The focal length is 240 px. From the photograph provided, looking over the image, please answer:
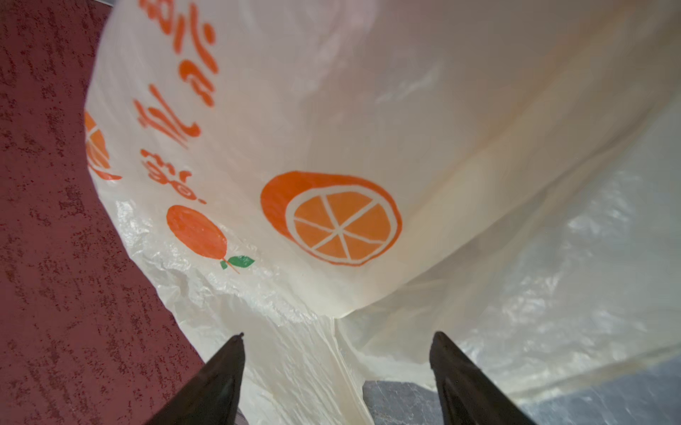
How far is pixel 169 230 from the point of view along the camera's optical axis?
14.0 cm

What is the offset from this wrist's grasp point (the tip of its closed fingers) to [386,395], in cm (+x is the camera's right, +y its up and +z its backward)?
(4.4, -10.3, -11.5)

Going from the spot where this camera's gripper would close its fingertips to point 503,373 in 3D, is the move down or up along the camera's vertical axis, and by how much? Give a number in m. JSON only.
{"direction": "down", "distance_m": 0.049}

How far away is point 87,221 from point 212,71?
0.459m

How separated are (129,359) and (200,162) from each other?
0.459 metres

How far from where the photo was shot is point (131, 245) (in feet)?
0.503

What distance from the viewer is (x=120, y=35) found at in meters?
0.069

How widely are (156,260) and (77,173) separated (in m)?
0.357

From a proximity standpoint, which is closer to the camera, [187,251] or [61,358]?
[187,251]

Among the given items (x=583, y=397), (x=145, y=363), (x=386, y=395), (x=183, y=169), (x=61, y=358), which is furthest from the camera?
(x=145, y=363)

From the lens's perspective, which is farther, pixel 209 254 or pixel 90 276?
pixel 90 276

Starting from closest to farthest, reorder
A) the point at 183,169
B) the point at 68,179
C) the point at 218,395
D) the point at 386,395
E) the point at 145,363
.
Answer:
the point at 218,395 → the point at 183,169 → the point at 386,395 → the point at 68,179 → the point at 145,363

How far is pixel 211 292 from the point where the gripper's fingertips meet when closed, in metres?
0.113

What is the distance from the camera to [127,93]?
0.267ft

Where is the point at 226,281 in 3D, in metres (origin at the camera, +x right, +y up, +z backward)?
(-0.073, -0.043, -0.157)

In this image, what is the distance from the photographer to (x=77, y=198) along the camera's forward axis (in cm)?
36.0

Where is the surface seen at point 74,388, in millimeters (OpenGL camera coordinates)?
(-362, -229, -327)

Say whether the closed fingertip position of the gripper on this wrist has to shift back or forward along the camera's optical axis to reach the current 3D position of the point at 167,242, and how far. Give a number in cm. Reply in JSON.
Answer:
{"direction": "forward", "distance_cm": 5.3}

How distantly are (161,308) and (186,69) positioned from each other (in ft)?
1.570

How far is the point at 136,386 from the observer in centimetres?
37.3

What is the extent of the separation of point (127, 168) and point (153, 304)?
0.404m

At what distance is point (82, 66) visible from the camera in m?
0.393

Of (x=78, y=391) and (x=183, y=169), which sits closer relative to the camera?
(x=183, y=169)

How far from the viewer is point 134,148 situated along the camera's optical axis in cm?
10.0

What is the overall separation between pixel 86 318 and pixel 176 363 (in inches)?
6.01

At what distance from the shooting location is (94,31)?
0.413 meters

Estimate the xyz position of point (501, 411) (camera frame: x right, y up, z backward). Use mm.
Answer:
(41, -47, -59)
